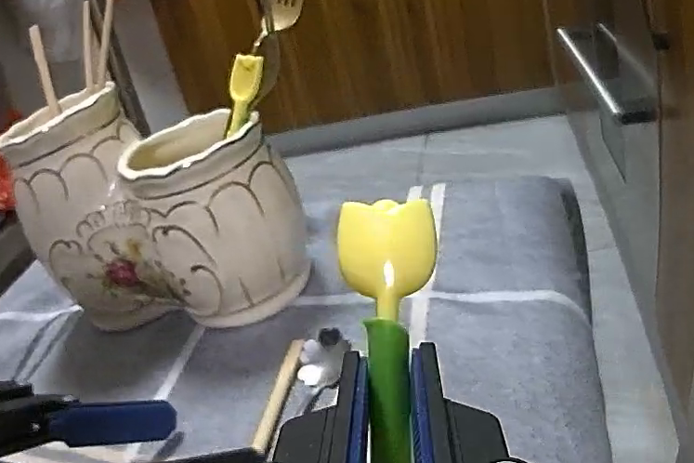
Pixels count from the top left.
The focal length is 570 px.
To fit around the white ceramic jar @ x=223, y=211, the fingers should spread 8.0 cm.
From the viewpoint of this photo, the white ceramic jar @ x=223, y=211 is 26.1 cm away.
